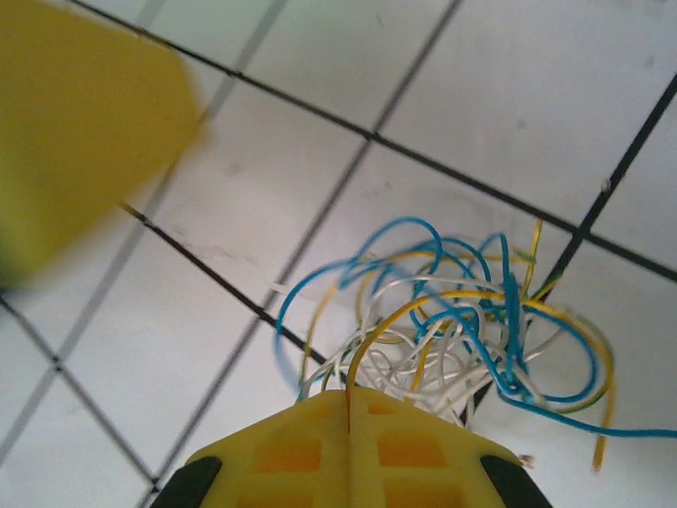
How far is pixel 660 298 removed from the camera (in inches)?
5.69

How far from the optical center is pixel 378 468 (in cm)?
6.1

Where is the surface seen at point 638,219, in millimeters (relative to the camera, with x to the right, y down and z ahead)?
(110, -14, 152)

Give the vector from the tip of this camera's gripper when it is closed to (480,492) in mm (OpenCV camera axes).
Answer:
(17, -4, -38)

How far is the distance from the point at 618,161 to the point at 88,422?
0.933ft

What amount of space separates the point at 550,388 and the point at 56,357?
0.865ft

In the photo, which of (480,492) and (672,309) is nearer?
(480,492)

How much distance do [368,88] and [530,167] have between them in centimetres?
8.7

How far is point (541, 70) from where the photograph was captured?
0.579 feet

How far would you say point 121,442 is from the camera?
0.710 ft

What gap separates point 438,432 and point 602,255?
0.395ft

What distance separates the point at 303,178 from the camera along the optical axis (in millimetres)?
209

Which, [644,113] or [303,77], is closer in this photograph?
[644,113]

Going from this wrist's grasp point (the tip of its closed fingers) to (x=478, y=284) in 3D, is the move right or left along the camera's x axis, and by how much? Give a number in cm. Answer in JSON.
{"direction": "right", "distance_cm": 5.3}

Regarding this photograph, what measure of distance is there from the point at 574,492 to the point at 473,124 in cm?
14.7

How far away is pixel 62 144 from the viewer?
0.155ft

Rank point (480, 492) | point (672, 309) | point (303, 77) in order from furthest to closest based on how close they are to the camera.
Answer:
point (303, 77), point (672, 309), point (480, 492)

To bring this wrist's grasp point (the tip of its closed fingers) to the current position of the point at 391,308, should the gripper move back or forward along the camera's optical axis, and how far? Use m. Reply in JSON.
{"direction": "forward", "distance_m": 0.086}

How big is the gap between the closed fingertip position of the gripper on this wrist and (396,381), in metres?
0.08

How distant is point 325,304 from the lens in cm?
19.1

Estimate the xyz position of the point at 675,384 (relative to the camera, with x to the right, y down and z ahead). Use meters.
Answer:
(0.113, 0.042, 0.138)

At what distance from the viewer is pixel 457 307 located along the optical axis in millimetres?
157

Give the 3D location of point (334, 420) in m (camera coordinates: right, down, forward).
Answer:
(-0.001, 0.029, 0.075)

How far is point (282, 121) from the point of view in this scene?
0.726 ft

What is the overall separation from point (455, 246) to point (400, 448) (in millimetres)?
117

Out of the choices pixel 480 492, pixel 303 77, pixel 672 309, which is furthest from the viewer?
pixel 303 77
